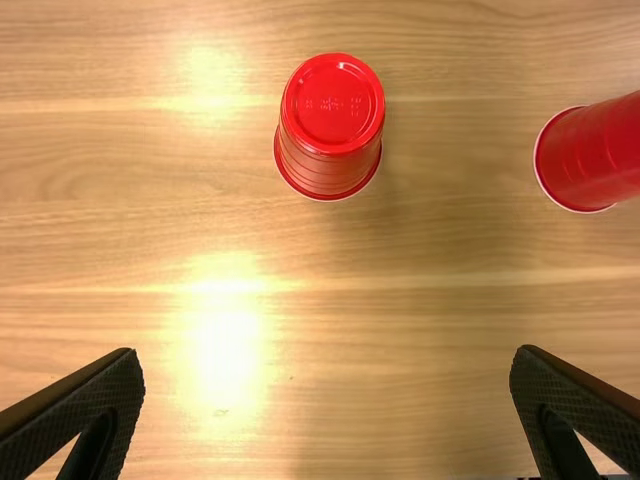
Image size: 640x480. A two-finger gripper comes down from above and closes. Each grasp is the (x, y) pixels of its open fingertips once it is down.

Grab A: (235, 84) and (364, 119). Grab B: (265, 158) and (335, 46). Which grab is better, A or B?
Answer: B

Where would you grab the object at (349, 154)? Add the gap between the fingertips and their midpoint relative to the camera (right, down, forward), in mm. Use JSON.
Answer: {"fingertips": [[266, 122], [389, 149]], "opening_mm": 84, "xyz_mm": [4, -68, 262]}

